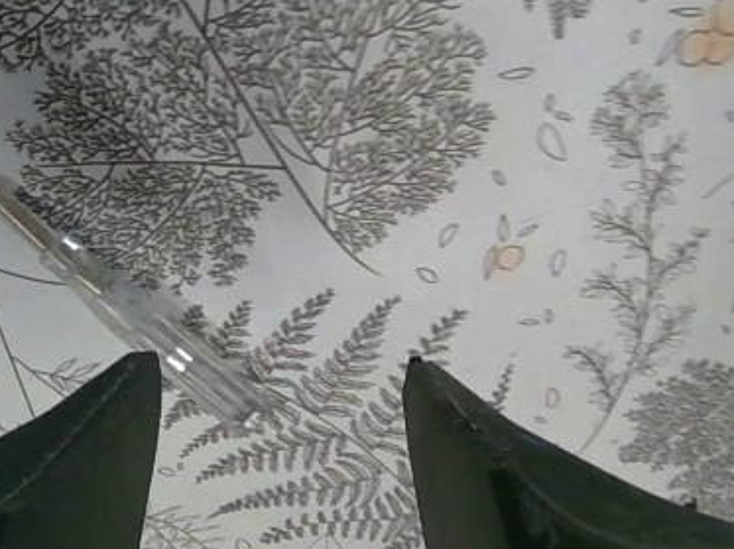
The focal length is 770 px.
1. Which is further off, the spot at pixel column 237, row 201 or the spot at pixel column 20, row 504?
the spot at pixel column 237, row 201
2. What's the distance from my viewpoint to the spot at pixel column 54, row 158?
0.156 m
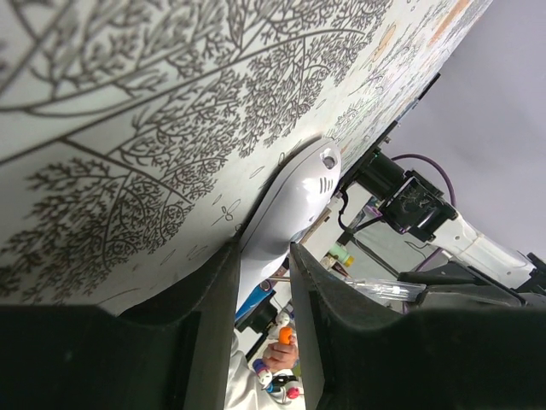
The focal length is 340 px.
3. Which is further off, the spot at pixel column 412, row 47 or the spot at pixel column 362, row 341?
the spot at pixel column 412, row 47
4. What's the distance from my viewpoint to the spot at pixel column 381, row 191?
0.523 m
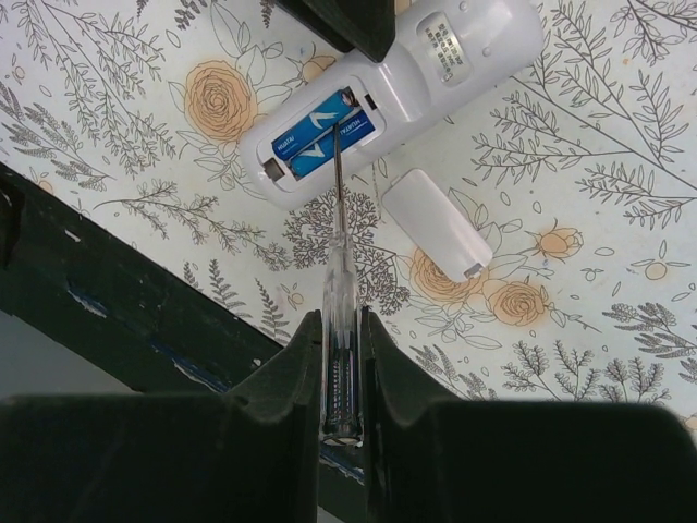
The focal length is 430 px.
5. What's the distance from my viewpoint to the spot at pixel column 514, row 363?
0.243 m
